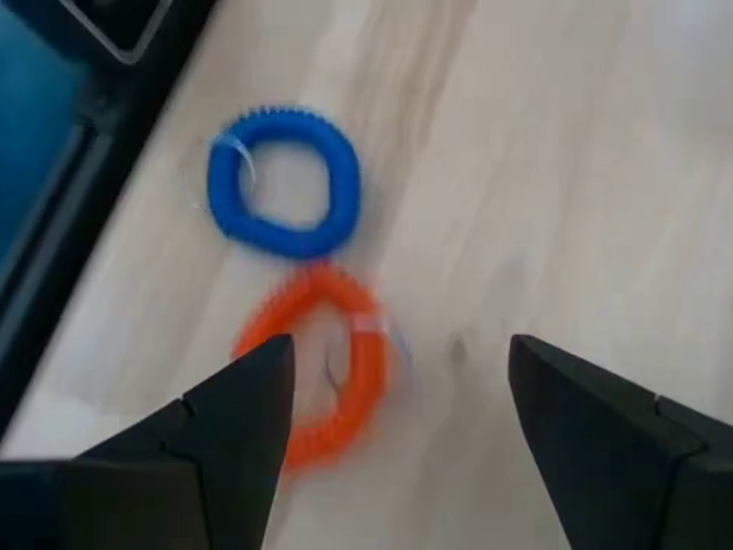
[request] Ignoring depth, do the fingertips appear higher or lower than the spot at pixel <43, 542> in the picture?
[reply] Higher
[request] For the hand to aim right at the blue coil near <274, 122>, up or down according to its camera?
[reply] up
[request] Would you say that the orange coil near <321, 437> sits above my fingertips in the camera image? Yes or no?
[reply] No
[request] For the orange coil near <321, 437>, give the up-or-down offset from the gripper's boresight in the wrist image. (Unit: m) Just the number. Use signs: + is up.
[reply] -0.031
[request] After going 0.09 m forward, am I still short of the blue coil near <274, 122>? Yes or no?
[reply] No
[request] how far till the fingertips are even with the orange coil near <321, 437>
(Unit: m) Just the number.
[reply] 0.010
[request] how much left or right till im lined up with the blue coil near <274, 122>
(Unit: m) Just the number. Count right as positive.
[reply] -0.039
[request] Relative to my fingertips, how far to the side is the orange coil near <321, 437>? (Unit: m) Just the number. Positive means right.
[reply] -0.021
